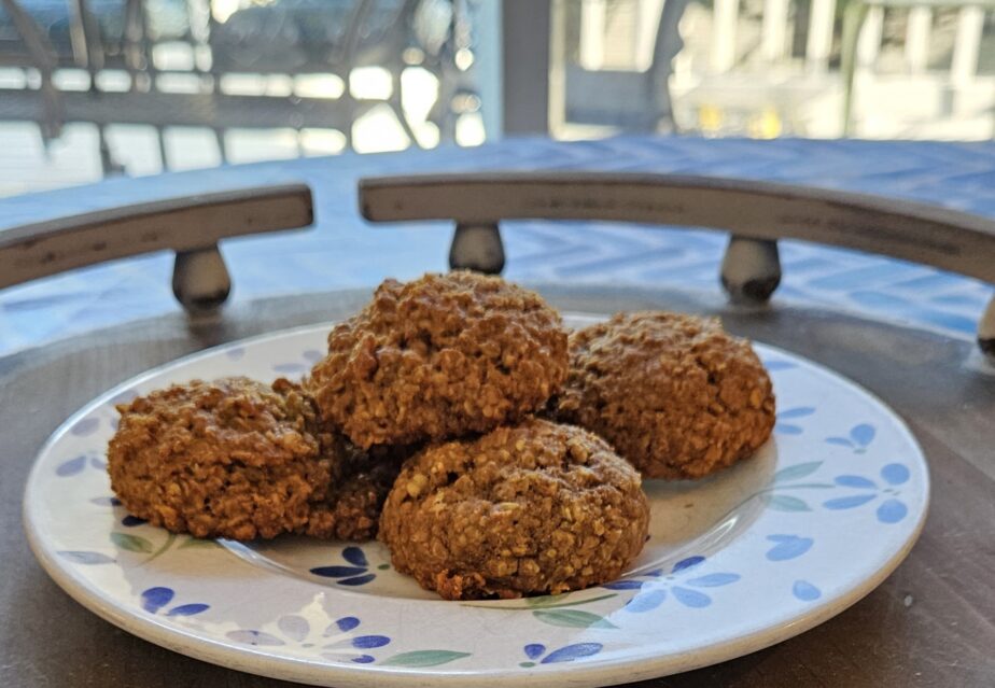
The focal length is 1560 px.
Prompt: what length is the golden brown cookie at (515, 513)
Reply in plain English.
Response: Tip to tip, the golden brown cookie at (515, 513) measures about 6.3 centimeters.

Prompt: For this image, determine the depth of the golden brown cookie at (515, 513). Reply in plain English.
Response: The golden brown cookie at (515, 513) sits 36.3 centimeters from the camera.

